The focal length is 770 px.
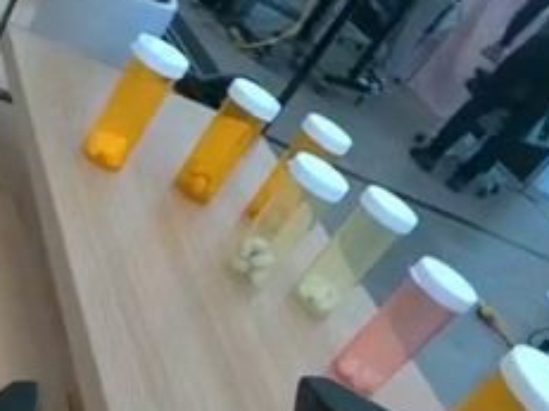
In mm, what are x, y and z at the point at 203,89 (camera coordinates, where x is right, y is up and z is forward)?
(-62, 98, 662)

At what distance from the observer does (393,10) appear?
4.310 metres

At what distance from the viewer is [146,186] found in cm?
38.3

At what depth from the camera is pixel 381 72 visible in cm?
450.4

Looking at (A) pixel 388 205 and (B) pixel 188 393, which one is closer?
(B) pixel 188 393

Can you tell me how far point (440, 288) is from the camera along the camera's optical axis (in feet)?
1.050

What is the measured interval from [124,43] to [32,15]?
0.115 meters

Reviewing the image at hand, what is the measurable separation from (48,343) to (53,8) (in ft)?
1.147

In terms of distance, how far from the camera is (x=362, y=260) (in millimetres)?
375

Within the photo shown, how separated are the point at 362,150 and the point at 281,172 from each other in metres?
3.642

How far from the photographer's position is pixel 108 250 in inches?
12.19

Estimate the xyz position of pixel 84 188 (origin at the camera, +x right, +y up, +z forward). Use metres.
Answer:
(-0.086, 0.008, 0.342)

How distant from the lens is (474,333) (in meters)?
3.008

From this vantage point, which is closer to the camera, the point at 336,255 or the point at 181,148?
the point at 336,255

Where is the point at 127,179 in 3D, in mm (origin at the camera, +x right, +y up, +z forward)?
(-73, 13, 375)

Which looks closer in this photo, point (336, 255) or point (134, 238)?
point (134, 238)

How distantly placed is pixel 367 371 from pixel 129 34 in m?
0.346

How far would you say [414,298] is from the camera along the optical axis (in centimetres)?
32.5

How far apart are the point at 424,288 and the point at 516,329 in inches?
118.80

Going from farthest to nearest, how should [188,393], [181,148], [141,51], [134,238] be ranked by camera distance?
[181,148], [141,51], [134,238], [188,393]

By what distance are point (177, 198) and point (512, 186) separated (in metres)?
4.606

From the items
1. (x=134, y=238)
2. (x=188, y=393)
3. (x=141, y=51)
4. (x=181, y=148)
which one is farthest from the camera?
(x=181, y=148)

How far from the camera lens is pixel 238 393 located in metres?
0.283
